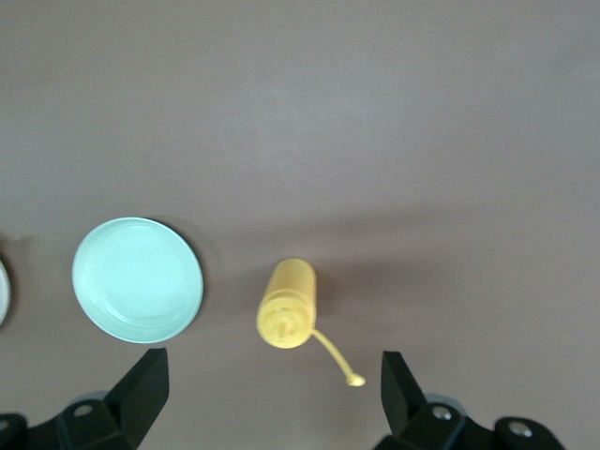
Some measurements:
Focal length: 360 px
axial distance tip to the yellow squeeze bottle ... 0.219 metres.
